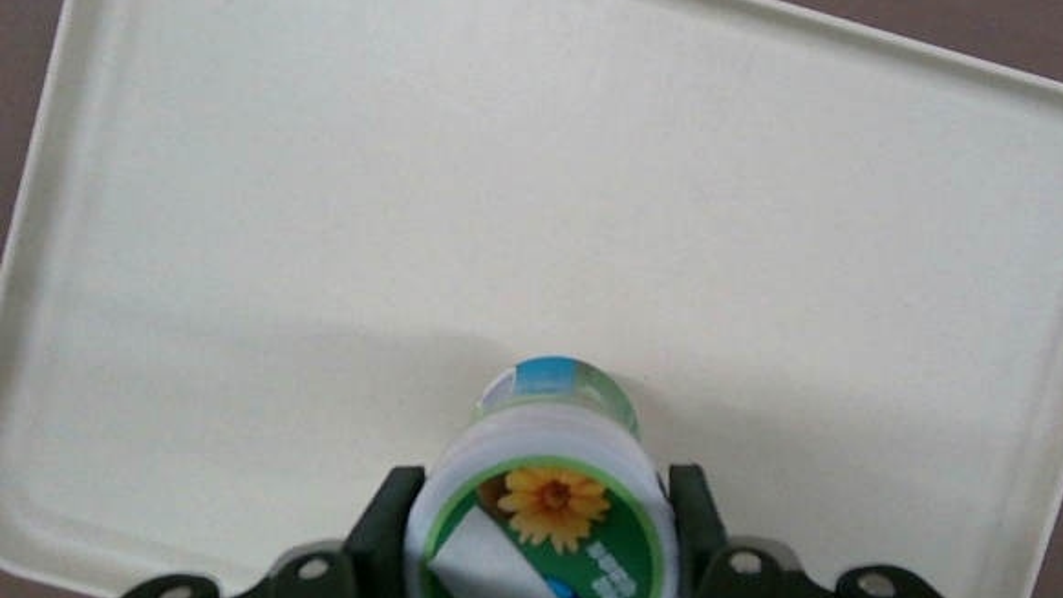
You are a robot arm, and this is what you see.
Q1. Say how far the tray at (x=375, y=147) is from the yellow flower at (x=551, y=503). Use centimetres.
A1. 16.7 cm

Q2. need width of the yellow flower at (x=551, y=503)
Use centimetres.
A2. 1.7 cm

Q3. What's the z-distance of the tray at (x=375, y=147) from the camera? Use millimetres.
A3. 256 mm

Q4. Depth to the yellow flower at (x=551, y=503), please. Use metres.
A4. 0.132 m

